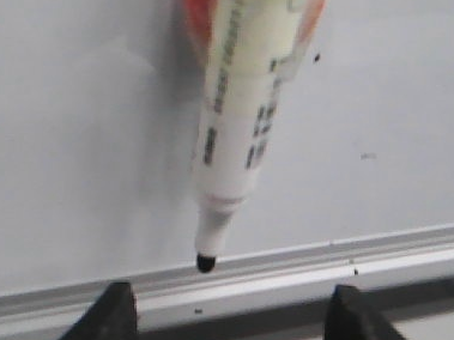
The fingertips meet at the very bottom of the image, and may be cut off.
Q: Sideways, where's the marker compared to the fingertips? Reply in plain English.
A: The left-right offset of the marker with respect to the end effector is 5 millimetres right.
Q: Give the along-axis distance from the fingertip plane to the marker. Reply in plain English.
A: Along the gripper's pointing direction, the marker lies ahead of the fingertips by 7 millimetres.
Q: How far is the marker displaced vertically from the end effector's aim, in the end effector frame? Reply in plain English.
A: To bring the jaws onto the marker vertically in the wrist view, the gripper should travel 60 millimetres up.
